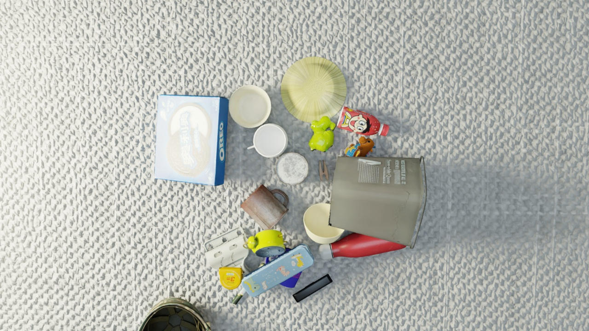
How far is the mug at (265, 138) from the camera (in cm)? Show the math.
Endpoints: (254, 133), (286, 148)
Actual size ≈ 9.7 cm
Size in the image = sqrt((286 - 254)^2 + (148 - 133)^2) = 35 px
Focal length ≈ 420 px
Depth = focal length * actual size / size in the image = 420 * 9.7 / 35 = 116.4 cm
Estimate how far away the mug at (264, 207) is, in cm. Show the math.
Endpoints: (254, 221), (284, 191)
Actual size ≈ 11.5 cm
Size in the image = sqrt((284 - 254)^2 + (221 - 191)^2) = 42 px
Depth = focal length * actual size / size in the image = 420 * 11.5 / 42 = 115.0 cm
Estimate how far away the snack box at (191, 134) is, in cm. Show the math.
Endpoints: (192, 95), (192, 183)
Actual size ≈ 23.9 cm
Size in the image = 183 - 95 = 88 px
Depth = focal length * actual size / size in the image = 420 * 23.9 / 88 = 114.1 cm
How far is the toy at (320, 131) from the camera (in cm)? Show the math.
Endpoints: (323, 116), (323, 152)
Actual size ≈ 10.0 cm
Size in the image = 152 - 116 = 36 px
Depth = focal length * actual size / size in the image = 420 * 10.0 / 36 = 116.7 cm
